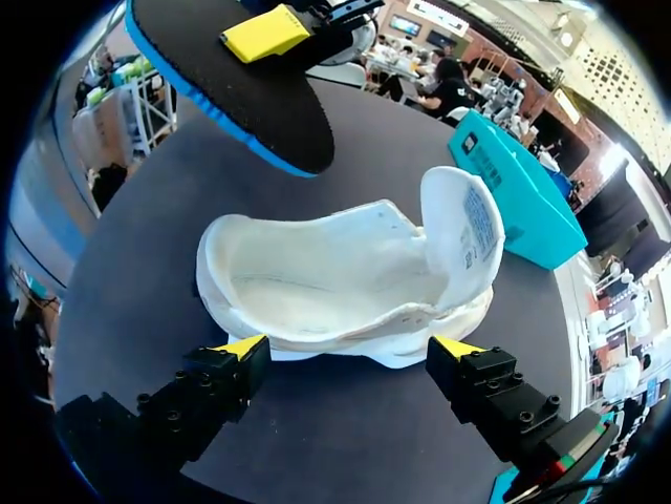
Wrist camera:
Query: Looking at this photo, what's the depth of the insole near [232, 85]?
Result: 0.049 m, roughly.
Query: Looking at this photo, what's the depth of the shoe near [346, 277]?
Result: 0.166 m, roughly.
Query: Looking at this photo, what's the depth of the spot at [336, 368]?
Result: 0.187 m, roughly.
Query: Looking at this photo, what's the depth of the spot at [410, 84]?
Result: 1.666 m, roughly.
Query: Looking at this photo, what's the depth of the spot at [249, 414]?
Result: 0.142 m, roughly.
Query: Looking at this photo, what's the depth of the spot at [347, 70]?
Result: 0.903 m, roughly.
